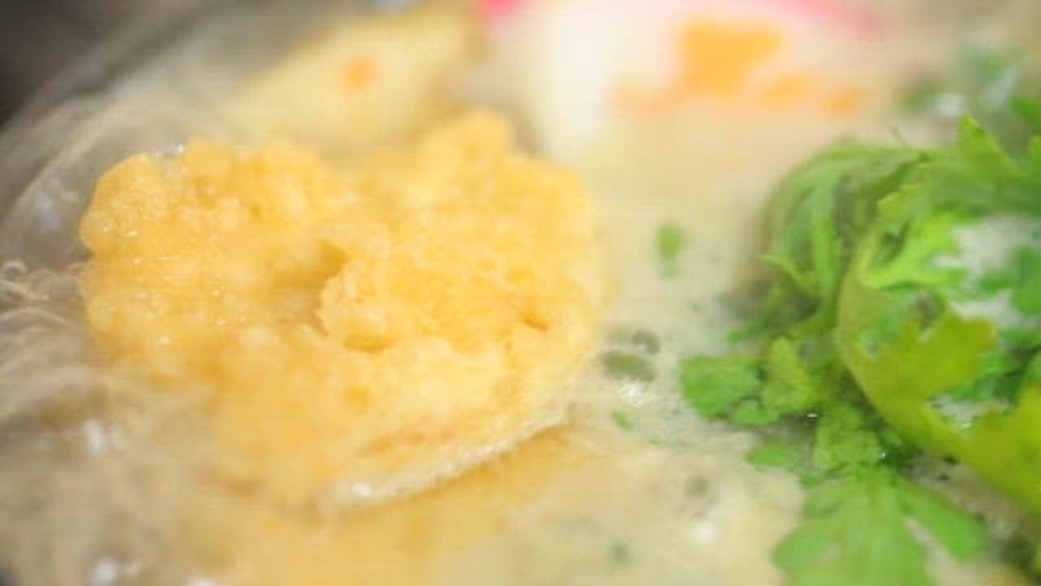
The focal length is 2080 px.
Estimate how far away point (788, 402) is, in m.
0.204
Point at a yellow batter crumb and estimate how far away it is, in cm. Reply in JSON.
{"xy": [350, 305], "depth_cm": 19.7}
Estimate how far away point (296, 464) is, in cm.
19.4
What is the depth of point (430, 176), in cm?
22.1
